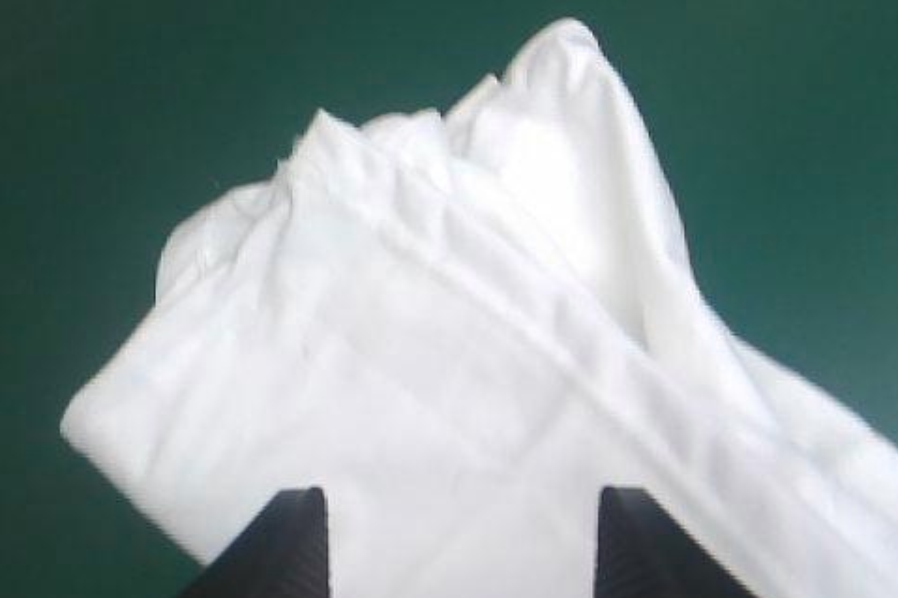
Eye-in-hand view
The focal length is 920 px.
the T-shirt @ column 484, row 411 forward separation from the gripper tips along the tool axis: 16.3 centimeters
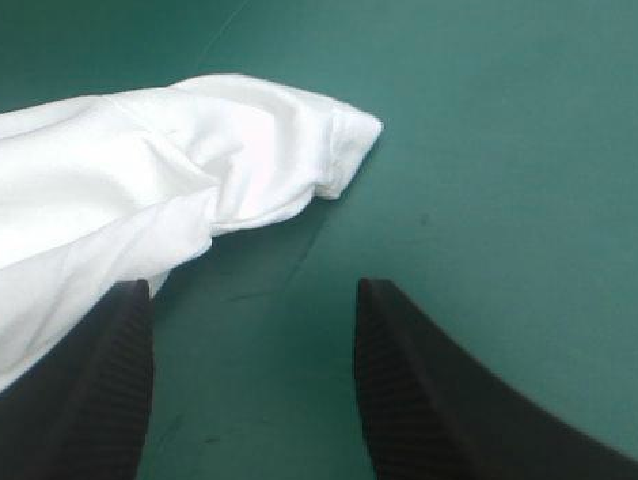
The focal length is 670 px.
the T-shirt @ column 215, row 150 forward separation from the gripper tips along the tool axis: 10.6 centimeters
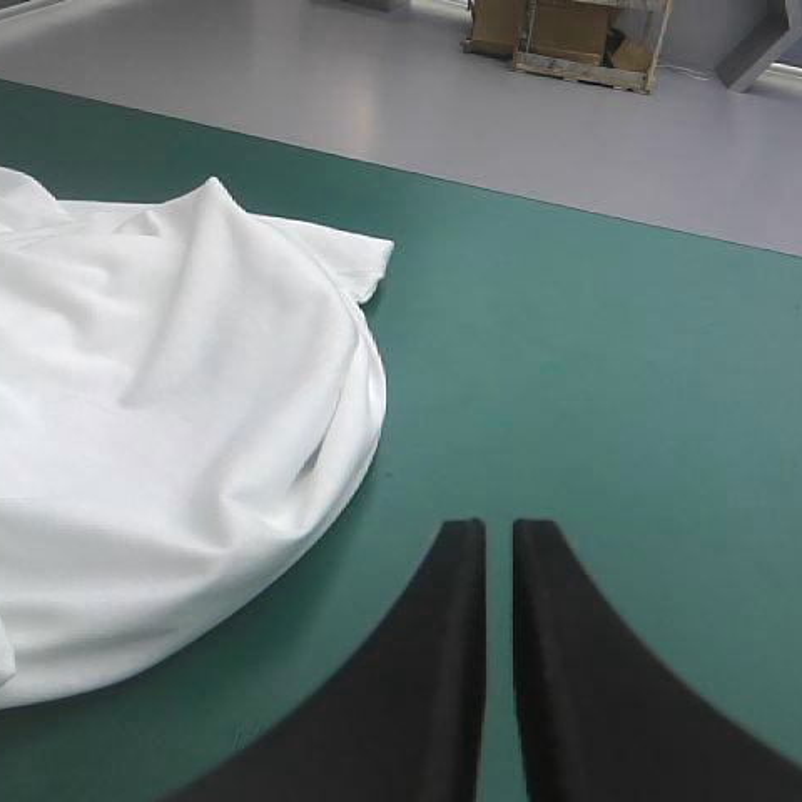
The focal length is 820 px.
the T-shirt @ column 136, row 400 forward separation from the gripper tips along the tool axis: 23.9 centimeters
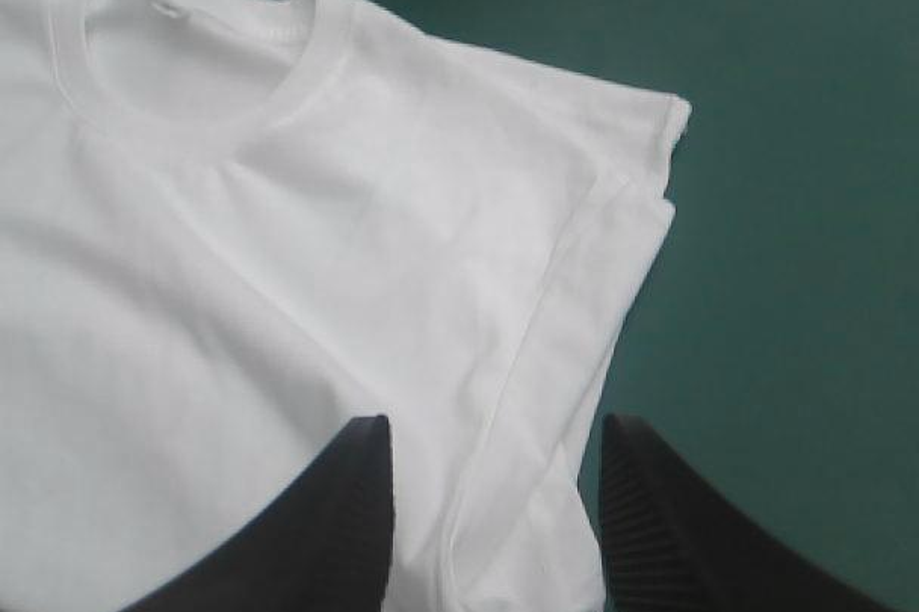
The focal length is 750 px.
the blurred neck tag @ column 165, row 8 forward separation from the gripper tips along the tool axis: 33.3 centimeters
